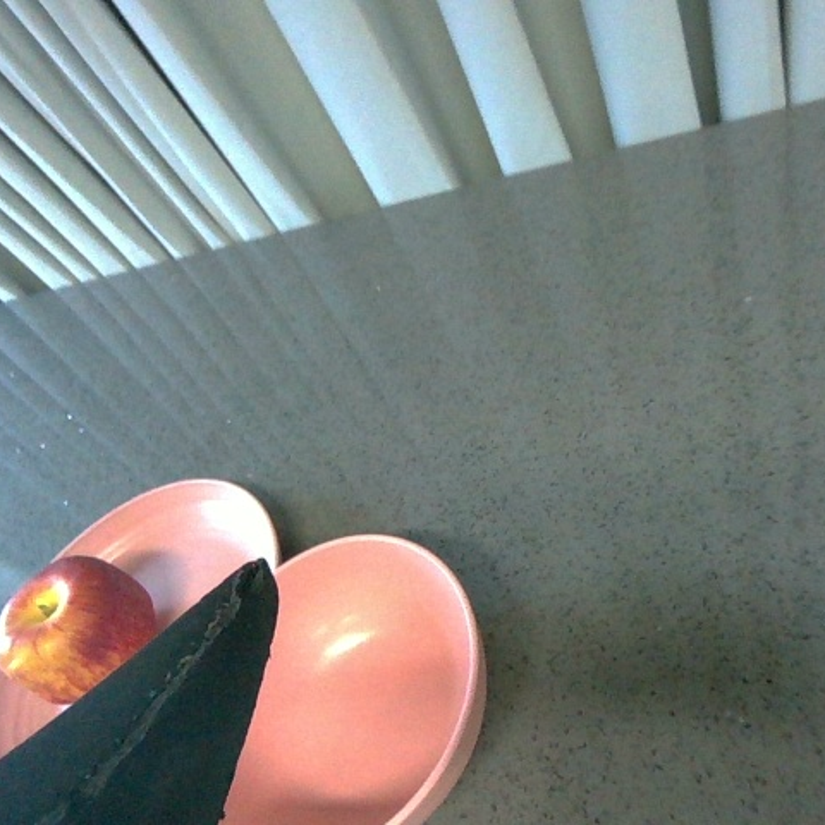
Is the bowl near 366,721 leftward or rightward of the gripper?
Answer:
Left.
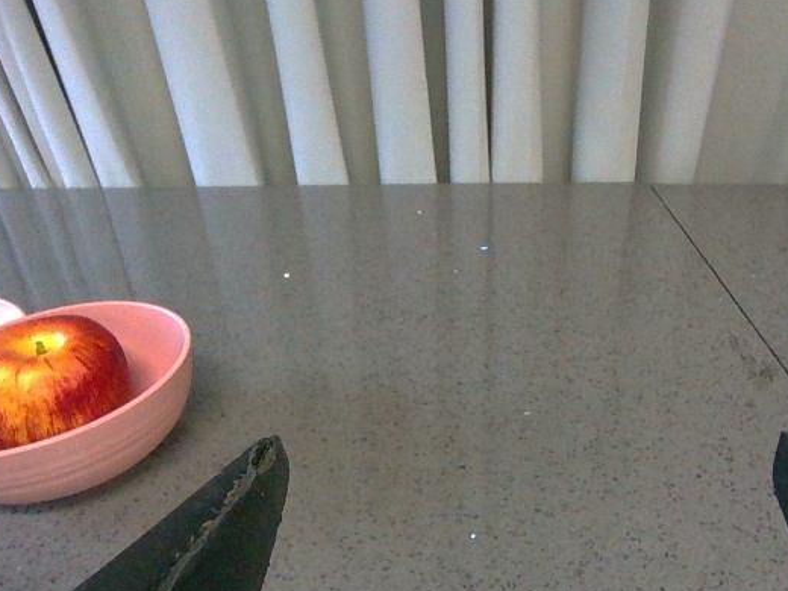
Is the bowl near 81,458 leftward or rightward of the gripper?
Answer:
Left.
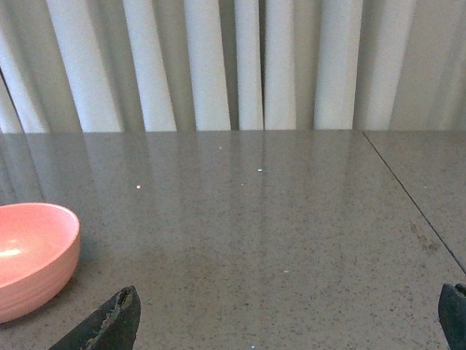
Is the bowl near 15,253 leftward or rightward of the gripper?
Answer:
Left.
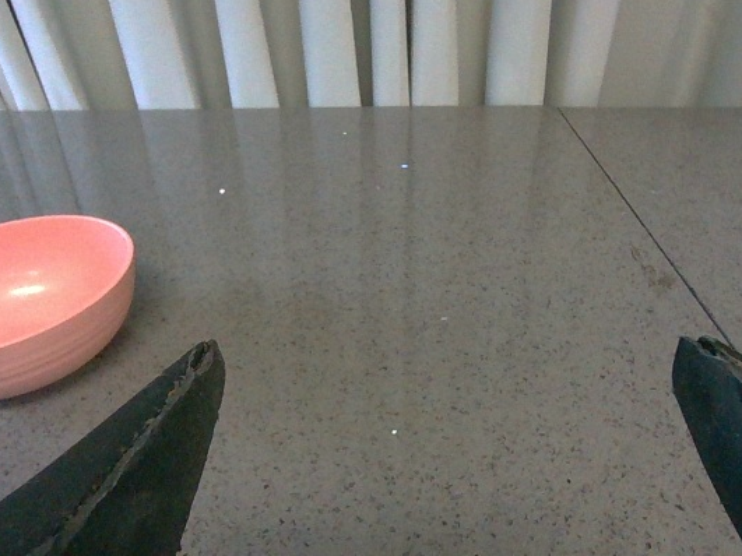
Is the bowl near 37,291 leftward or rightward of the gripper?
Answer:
Left.
